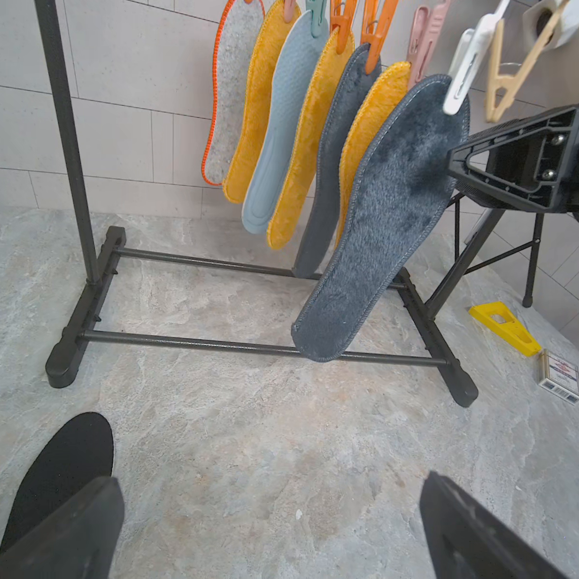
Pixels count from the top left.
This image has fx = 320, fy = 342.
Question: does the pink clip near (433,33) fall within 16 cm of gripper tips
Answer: nope

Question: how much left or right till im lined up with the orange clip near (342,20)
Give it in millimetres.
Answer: 62 mm to the right

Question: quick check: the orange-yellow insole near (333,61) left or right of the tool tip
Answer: right

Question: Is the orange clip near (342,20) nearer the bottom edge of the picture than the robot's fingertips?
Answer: nope

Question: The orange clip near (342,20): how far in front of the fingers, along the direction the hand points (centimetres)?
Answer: 30.1 cm

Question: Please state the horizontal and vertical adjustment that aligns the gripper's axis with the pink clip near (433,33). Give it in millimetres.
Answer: 121 mm to the right, 149 mm up

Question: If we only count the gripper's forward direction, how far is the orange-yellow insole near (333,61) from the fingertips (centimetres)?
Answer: 30.4 cm

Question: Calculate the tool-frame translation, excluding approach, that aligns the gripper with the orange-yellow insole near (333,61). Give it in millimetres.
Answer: 56 mm to the right, 141 mm up

